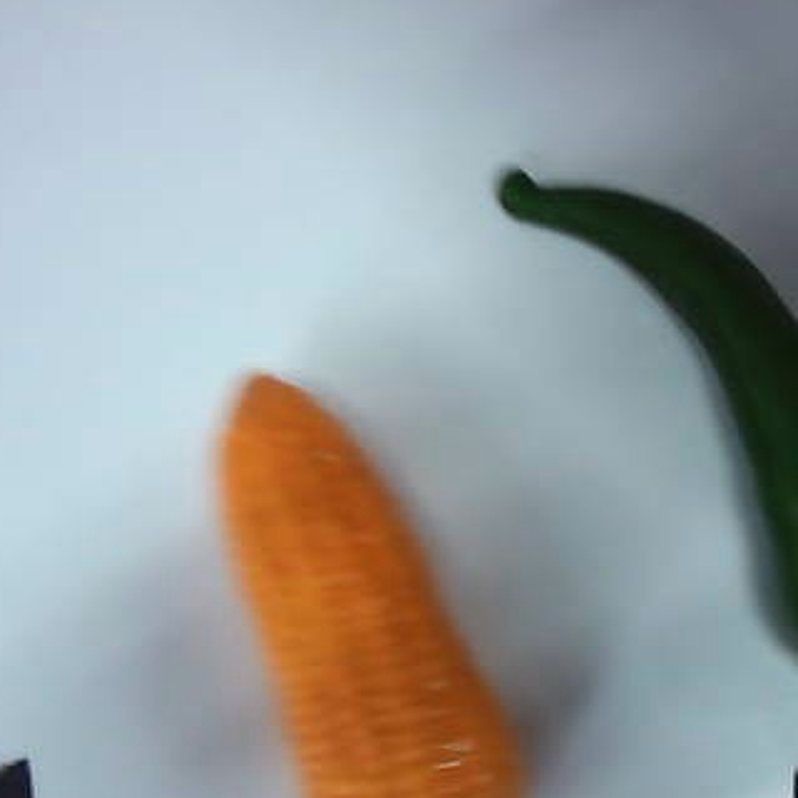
If you crop this photo a little at a time from the bottom edge, which of the cucumber at [776, 443] or the corn at [366, 657] gets cut off first?
a. the cucumber
b. the corn
b
If a visual-servo error is the corn at [366, 657]'s pixel position minus the cucumber at [776, 443]'s, does the x part of that error point left or right?
a. right
b. left
b
If the photo is rotated 180 degrees, on which side of the corn at [366, 657] does the cucumber at [776, 443] appear, left or right?
a. left
b. right
a
